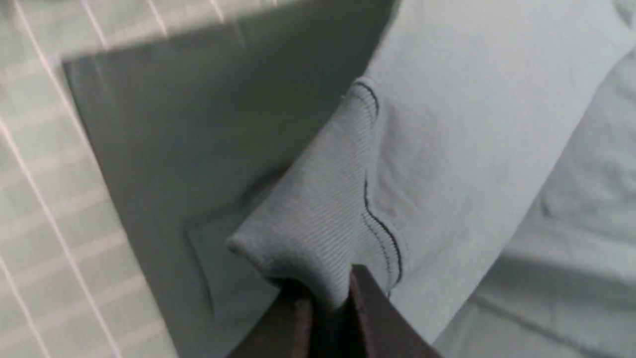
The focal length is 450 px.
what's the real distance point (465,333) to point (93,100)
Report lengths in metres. ~0.355 metres
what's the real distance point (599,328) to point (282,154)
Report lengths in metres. ~0.304 metres
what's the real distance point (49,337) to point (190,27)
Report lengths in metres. ~0.263 metres
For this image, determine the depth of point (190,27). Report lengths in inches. ~14.6 inches
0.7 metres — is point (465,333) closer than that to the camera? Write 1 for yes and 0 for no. 1
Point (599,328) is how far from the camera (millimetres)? ~380 millimetres
